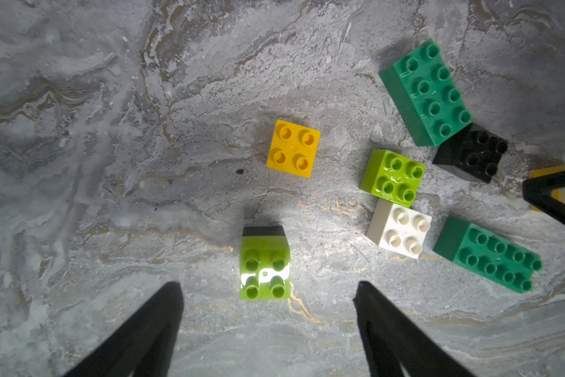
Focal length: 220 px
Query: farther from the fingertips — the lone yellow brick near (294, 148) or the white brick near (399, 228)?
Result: The white brick.
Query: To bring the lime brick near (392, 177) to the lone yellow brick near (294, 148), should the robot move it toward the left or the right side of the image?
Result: Left.
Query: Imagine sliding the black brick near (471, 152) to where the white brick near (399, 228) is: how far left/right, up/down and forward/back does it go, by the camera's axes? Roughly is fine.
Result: Left 5 centimeters, down 5 centimeters, forward 1 centimeter.
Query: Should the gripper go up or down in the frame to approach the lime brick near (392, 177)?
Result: Up.
